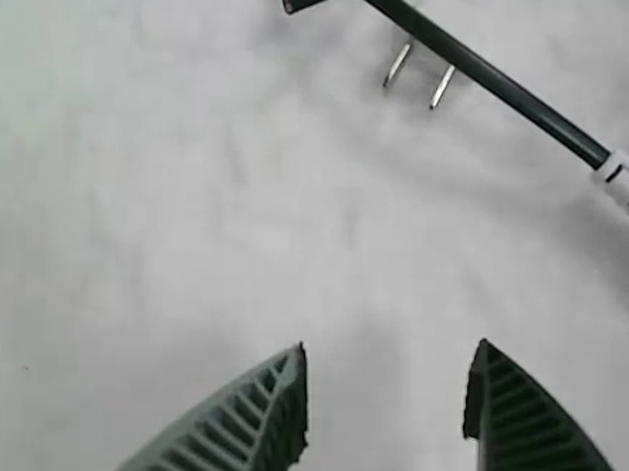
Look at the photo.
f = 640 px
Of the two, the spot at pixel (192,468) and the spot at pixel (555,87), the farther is the spot at pixel (555,87).
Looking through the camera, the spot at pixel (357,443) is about 13 cm away.
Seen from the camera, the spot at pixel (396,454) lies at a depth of 13 cm.
